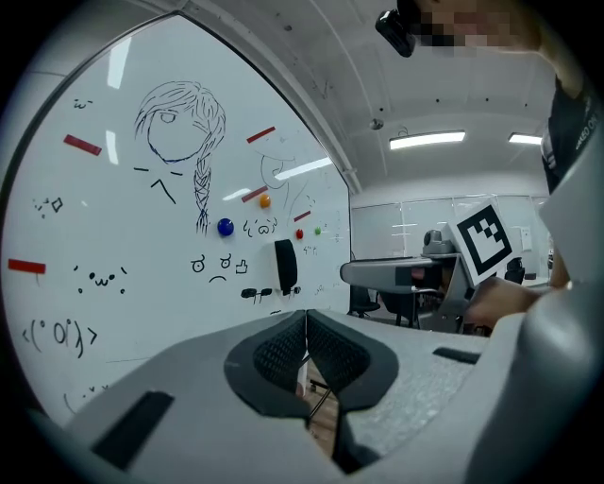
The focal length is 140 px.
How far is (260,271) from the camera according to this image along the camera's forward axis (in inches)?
11.28

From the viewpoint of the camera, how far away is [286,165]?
0.379 meters

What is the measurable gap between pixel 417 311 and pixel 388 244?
2.929 metres

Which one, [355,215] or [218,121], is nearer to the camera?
[218,121]

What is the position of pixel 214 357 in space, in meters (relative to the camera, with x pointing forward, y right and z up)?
(0.044, -0.037, -0.048)

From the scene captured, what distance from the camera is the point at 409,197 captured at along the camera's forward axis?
248.0 centimetres

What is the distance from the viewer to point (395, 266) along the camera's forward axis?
12.6 centimetres

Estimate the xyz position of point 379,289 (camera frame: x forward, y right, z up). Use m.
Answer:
(0.134, 0.080, -0.051)

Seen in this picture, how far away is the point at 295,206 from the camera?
409 millimetres

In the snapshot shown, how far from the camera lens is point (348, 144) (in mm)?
2340

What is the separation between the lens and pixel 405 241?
2.446 metres

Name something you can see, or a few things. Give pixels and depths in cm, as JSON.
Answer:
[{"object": "eraser", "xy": [285, 264], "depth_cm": 30.4}]

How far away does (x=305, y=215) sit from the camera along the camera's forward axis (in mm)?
453

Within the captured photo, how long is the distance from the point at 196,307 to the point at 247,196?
217 millimetres

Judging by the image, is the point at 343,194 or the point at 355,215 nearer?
the point at 343,194

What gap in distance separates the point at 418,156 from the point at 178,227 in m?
3.784

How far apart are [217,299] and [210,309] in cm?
2.0
